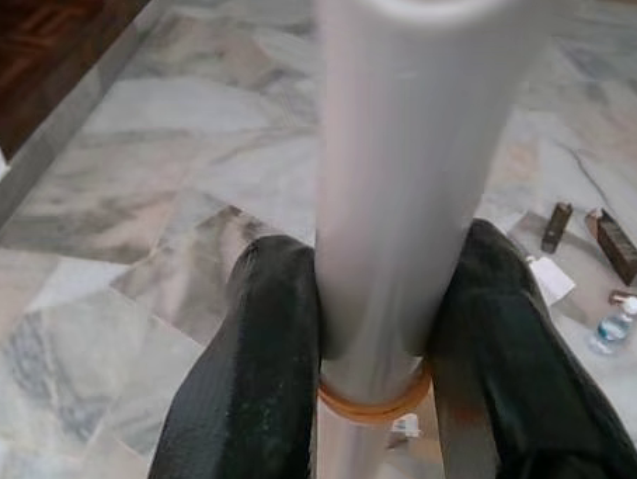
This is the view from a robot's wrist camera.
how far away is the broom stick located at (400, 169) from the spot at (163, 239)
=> approximately 112.0 cm
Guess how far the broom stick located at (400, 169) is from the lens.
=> approximately 6.2 cm
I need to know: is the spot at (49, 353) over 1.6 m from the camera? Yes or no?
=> no
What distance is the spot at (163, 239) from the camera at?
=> approximately 113.7 cm
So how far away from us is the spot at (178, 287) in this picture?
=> approximately 105.1 cm
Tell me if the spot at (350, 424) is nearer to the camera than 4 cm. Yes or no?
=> no
